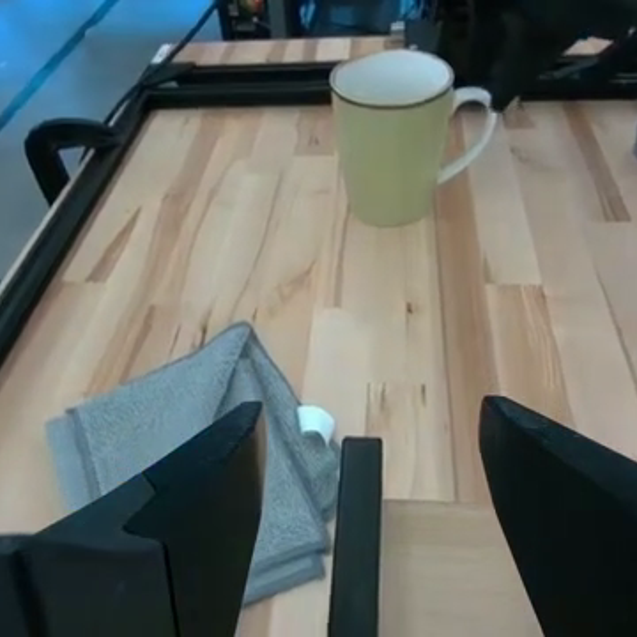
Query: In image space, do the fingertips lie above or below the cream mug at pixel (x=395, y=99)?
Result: below
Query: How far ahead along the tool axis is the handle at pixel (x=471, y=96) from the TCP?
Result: 40.0 cm
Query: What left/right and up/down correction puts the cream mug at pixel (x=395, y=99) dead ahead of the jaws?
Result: 5.0 cm right / 6.8 cm up
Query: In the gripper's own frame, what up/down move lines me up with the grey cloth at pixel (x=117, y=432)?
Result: 13.0 cm down
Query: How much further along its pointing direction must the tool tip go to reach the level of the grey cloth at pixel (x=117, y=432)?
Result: 21.5 cm
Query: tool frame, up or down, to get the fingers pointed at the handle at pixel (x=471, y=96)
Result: up
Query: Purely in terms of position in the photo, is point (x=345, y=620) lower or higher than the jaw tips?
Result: lower
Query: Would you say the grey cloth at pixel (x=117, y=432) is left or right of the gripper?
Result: left
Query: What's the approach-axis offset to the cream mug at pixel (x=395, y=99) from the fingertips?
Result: 38.7 cm
